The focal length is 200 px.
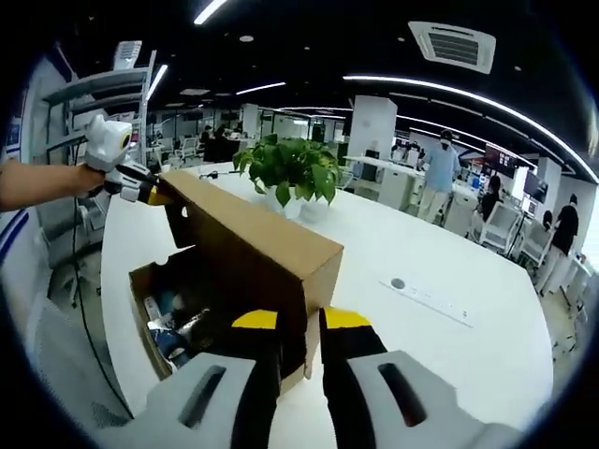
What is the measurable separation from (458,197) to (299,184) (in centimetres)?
267.2

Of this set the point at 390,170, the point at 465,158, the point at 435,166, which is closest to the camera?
the point at 435,166

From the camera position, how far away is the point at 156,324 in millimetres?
195

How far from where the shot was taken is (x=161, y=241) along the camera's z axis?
483mm

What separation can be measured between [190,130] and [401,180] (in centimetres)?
603.8

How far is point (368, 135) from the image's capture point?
4986 millimetres

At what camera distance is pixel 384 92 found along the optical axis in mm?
4141

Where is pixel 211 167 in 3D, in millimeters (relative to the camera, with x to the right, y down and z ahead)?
(-709, -425, 1428)

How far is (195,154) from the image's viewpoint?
14.804 feet

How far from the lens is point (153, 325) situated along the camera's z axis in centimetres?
19.0

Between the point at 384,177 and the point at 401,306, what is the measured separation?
2.91 metres

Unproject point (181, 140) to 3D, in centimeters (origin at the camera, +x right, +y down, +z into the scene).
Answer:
(-364.6, -244.9, 486.5)

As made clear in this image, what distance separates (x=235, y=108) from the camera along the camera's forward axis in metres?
5.59

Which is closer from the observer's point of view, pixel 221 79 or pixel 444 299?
pixel 444 299

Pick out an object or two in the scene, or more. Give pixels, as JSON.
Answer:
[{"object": "table", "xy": [449, 346]}, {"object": "raised cardboard lid", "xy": [248, 243]}]

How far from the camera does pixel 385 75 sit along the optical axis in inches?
114.26

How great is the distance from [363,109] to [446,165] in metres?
3.81
